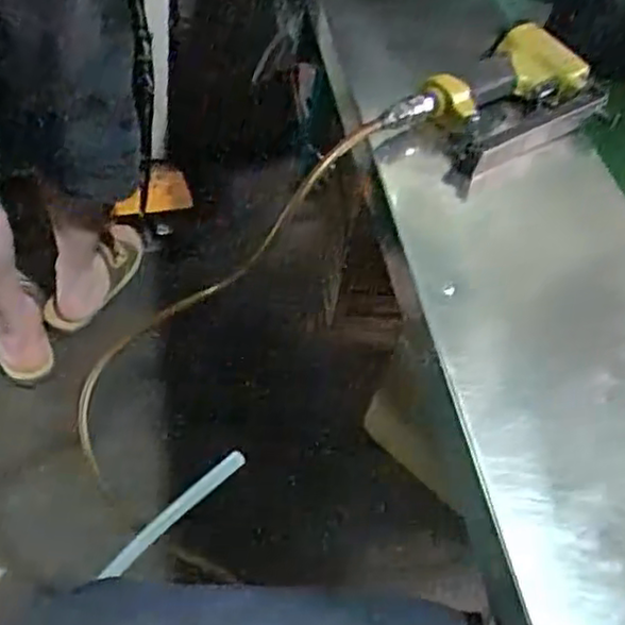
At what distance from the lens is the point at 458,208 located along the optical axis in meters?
0.634

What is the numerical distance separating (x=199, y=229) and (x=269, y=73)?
0.341 m

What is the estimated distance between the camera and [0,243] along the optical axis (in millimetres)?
1038

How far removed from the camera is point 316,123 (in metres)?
1.497

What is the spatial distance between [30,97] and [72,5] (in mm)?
214

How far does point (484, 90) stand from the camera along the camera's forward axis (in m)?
0.702

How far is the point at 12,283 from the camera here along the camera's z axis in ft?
3.677

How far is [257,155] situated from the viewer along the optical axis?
1.483 metres

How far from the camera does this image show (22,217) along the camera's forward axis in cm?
115.0

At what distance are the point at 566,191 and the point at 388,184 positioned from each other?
6.32 inches

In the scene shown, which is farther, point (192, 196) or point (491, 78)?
point (192, 196)

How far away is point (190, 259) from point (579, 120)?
0.982 m

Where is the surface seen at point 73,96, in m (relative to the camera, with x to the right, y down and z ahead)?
(-0.317, -0.287, 0.986)

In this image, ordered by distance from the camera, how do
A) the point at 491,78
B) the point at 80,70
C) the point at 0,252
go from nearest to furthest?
the point at 491,78 < the point at 80,70 < the point at 0,252

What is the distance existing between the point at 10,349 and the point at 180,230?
449 mm

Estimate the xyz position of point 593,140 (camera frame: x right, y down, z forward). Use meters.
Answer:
(0.278, -0.170, 0.723)

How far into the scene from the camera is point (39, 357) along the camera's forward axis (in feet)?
3.999

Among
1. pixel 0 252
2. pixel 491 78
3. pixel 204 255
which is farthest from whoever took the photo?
pixel 204 255

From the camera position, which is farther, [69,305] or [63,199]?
[69,305]

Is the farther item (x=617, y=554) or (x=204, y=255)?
(x=204, y=255)

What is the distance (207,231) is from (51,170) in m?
0.426

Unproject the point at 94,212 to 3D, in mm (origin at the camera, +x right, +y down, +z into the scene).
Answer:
(-356, -164, 1208)

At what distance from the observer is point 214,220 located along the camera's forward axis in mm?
1480
